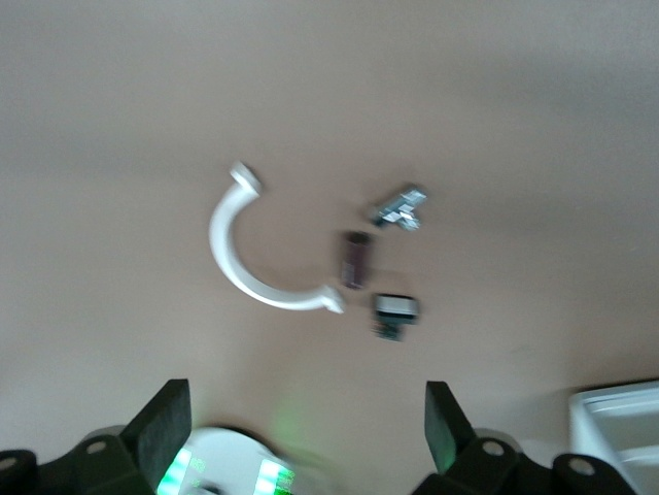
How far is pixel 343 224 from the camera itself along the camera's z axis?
440mm

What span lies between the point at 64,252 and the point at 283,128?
323 millimetres

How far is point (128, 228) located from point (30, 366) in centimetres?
32.8

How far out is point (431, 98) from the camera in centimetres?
36.9

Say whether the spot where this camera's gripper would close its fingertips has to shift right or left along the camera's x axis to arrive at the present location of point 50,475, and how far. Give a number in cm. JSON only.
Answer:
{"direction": "left", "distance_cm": 6.3}

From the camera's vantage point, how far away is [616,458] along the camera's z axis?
453 millimetres

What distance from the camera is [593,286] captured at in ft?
1.502

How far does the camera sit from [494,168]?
39.8cm

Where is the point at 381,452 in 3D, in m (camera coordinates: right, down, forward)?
(0.079, 0.325, 0.644)

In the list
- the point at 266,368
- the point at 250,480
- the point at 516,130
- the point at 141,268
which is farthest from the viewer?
the point at 250,480

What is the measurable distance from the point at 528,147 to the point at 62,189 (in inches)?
19.65

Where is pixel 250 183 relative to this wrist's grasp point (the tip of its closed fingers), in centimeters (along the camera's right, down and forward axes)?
(-7.4, -13.3, 24.7)

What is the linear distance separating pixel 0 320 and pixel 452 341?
2.044ft

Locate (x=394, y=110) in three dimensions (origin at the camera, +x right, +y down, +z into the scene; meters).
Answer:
(0.059, -0.133, 0.377)

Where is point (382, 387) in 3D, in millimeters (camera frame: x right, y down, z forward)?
(71, 193, 568)

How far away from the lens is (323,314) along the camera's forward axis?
507mm

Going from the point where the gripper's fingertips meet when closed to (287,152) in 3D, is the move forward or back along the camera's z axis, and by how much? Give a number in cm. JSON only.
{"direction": "forward", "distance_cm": 24.0}

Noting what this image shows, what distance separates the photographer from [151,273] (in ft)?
1.625

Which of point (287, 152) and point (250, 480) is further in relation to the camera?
point (250, 480)

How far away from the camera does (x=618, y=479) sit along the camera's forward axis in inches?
3.82

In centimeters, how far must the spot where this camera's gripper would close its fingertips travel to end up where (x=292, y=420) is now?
49.8

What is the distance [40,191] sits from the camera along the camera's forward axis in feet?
1.469

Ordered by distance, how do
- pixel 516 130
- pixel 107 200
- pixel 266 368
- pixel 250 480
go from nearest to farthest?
pixel 516 130, pixel 107 200, pixel 266 368, pixel 250 480

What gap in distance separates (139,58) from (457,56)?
0.292 meters

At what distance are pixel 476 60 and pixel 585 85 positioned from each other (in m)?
0.101

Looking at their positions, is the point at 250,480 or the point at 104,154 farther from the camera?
the point at 250,480

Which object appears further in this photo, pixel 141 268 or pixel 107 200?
pixel 141 268
